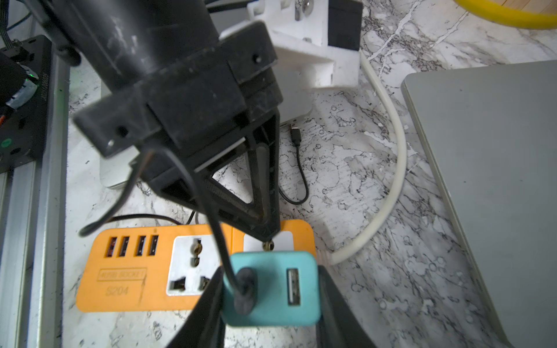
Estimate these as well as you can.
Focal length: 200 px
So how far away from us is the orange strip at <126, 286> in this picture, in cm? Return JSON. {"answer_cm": 13.0}
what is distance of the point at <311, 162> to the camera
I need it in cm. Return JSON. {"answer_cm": 18.9}
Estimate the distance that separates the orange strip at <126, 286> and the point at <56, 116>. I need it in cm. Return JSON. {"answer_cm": 22.8}
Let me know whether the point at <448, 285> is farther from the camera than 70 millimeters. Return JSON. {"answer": true}
